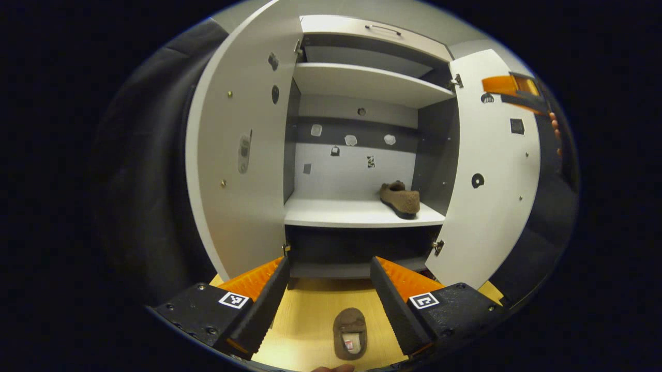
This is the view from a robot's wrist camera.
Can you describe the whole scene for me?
A wide-angle view looks into a white and grey cabinet with both doors open and small stickers on its inner surfaces. A brown shoe sits on one of its white shelves, and another brown shoe lies on the light wood-toned floor. Two black and orange gripper fingers reach in from the bottom, and part of another orange and black device is visible at the upper right.
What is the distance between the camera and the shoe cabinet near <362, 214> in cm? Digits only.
45.1
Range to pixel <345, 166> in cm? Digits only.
62.7
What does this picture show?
It shows a gripper with two orange-lined fingers in front of an open cabinet, with one brown shoe on a shelf and another on the floor below.
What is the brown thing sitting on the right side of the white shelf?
It is a brown shoe.
